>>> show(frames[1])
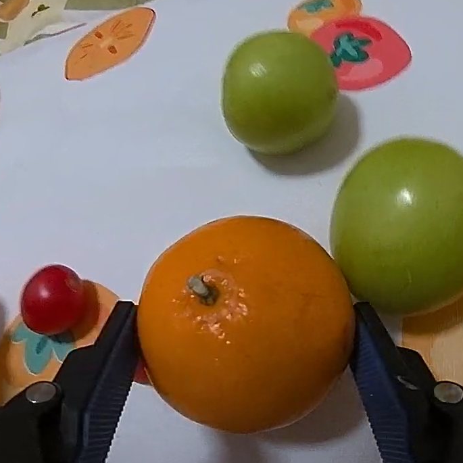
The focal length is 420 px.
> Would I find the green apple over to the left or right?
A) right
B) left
A) right
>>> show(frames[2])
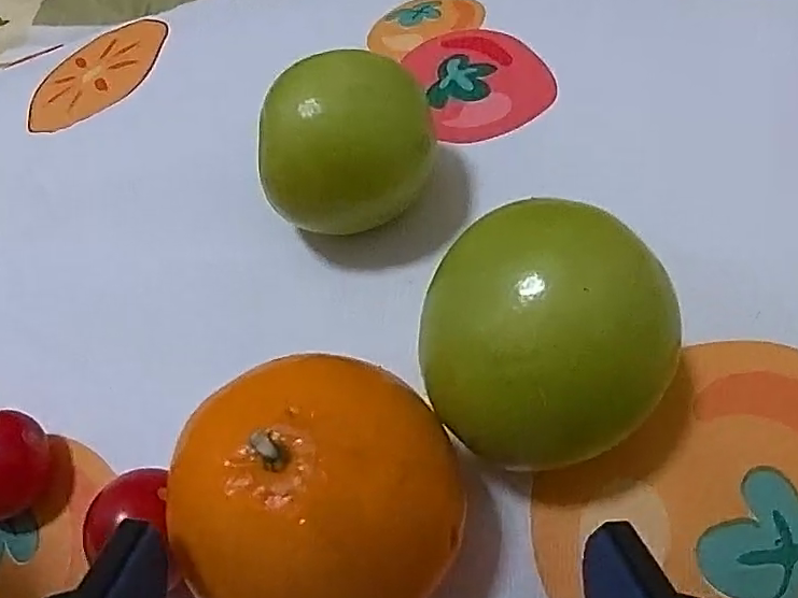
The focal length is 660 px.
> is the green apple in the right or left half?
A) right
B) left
A) right
